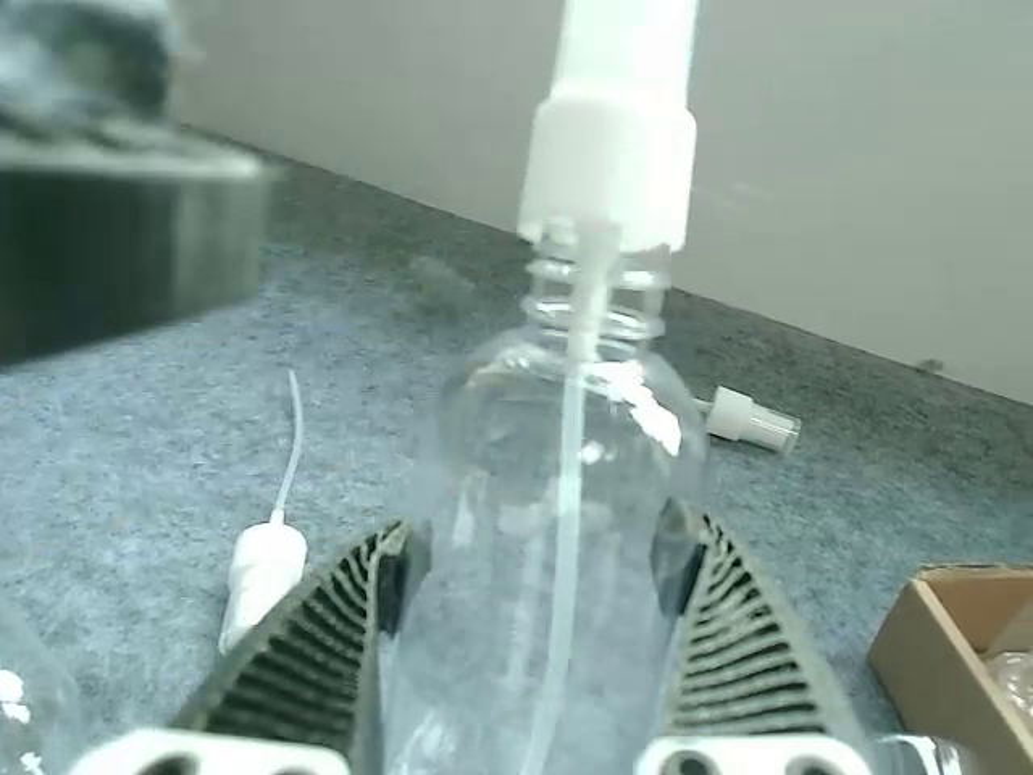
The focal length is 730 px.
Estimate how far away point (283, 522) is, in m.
0.272
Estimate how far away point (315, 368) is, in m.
0.354
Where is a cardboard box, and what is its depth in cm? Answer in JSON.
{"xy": [953, 609], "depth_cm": 24.3}
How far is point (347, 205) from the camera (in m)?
0.518
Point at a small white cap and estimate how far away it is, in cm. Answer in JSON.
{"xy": [736, 418], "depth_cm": 33.8}
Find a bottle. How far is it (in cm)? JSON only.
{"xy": [472, 678], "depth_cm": 12.9}
